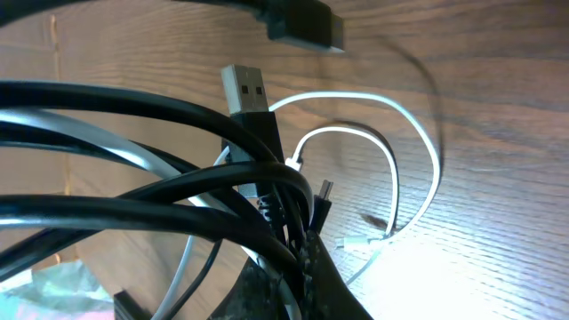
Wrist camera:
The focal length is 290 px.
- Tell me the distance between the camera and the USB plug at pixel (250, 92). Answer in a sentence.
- The z-distance from the camera to the USB plug at pixel (250, 92) is 4.3 inches.
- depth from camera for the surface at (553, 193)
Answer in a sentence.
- From the viewpoint of this photo, the surface at (553, 193) is 6.0 inches away.
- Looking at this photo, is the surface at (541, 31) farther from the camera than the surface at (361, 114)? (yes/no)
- No
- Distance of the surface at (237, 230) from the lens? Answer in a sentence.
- The depth of the surface at (237, 230) is 3.0 inches.
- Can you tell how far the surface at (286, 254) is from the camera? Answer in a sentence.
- Along the camera's viewing axis, the surface at (286, 254) is 3.3 inches out.
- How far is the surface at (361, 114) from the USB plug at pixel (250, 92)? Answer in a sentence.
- The direct distance between the surface at (361, 114) and the USB plug at pixel (250, 92) works out to 5.1 inches.
